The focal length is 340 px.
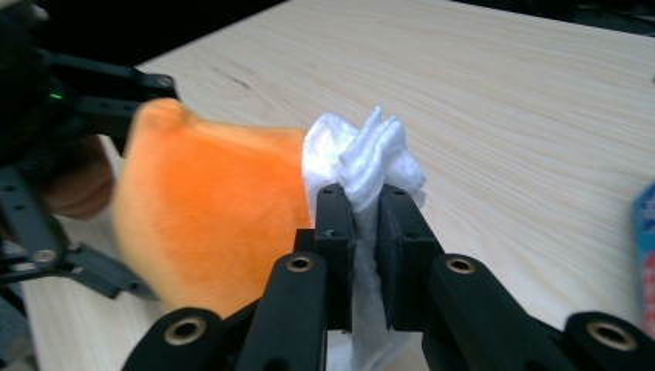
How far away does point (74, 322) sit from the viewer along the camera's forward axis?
218 mm

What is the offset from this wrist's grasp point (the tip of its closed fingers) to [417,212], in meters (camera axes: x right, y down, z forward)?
(0.014, 0.000, -0.027)

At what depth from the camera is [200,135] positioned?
14.3cm

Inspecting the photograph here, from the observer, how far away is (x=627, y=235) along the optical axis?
0.682 ft

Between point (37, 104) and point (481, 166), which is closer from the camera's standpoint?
point (37, 104)

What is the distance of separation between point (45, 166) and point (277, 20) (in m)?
0.466

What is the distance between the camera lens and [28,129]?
150 mm

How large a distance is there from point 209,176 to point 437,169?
0.189 metres

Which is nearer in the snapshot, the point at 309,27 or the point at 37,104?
the point at 37,104

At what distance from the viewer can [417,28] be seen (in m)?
0.450

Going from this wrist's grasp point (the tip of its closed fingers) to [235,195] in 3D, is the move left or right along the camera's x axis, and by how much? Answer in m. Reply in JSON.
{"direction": "left", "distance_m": 0.043}

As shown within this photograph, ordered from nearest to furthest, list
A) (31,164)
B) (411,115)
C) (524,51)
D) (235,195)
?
1. (235,195)
2. (31,164)
3. (411,115)
4. (524,51)

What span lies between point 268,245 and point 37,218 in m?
0.099

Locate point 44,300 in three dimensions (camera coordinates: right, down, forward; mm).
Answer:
(-198, 81, 233)

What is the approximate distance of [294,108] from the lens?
355 millimetres

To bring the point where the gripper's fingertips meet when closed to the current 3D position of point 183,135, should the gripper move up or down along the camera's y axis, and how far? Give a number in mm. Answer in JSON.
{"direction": "up", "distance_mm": 27}

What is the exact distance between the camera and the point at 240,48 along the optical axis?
19.05 inches

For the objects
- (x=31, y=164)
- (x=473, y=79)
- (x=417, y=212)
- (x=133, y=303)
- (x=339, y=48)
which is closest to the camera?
(x=417, y=212)

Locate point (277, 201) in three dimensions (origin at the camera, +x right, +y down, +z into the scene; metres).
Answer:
(-0.018, 0.006, 0.119)

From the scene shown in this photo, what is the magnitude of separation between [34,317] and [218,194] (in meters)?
0.196

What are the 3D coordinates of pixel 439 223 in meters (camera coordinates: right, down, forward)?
(0.078, 0.027, 0.233)

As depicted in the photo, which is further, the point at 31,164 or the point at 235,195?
the point at 31,164

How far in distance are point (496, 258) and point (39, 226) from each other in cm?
23.6

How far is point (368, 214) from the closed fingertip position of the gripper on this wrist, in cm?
1.5

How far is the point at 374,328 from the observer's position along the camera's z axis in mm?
95

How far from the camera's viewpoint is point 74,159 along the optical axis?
17.8 cm
